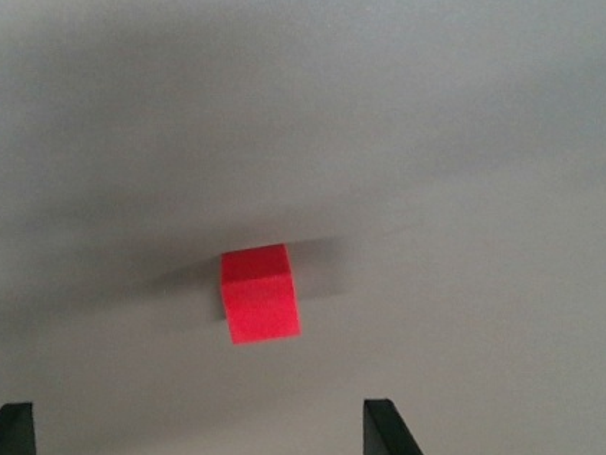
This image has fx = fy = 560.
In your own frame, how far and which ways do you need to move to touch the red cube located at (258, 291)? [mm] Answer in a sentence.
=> In the end effector's own frame, reaching the red cube located at (258, 291) takes a move of 23 mm to the right, 5 mm up and 111 mm forward.
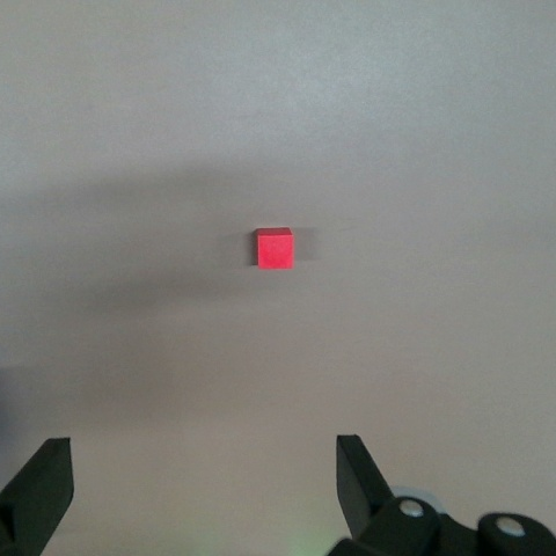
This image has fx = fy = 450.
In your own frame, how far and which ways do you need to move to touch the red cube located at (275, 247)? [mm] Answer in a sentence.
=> In the end effector's own frame, reaching the red cube located at (275, 247) takes a move of 55 mm to the right, 58 mm up and 298 mm forward.
